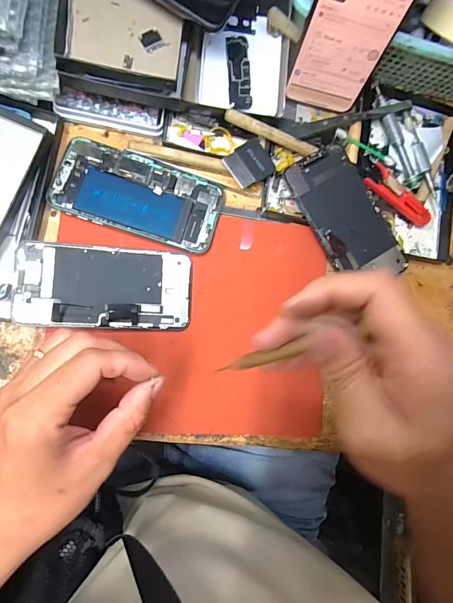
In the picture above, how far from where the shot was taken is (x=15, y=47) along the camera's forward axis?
253 millimetres

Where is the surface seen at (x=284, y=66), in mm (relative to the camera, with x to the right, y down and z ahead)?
(56, -225, 330)

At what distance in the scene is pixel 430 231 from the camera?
37.2cm

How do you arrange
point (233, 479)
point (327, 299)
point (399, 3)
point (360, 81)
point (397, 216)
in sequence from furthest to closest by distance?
point (233, 479) → point (397, 216) → point (360, 81) → point (399, 3) → point (327, 299)

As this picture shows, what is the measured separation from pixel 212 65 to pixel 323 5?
4.13 inches

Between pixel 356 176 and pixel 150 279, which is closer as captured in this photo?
pixel 150 279

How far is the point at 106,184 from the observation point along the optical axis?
31.6cm

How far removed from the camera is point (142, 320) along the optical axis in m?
0.307

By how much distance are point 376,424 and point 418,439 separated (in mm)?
18

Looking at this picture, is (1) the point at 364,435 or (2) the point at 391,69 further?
(2) the point at 391,69

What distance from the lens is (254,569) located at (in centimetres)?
28.0

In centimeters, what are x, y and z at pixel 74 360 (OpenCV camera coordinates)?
(-8.8, 3.4, 20.0)

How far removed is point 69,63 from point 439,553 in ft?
1.486

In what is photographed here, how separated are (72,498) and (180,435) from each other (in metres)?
0.122

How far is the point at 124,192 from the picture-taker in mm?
317

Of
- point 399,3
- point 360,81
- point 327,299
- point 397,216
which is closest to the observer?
point 327,299

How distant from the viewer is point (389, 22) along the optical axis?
0.932ft

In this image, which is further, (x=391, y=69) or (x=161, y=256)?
(x=391, y=69)

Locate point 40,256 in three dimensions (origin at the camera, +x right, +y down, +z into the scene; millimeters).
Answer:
(-156, -38, 291)

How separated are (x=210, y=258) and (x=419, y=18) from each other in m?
0.306

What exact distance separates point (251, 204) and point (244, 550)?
31.5 centimetres

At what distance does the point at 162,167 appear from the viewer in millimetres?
329

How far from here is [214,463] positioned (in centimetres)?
46.4
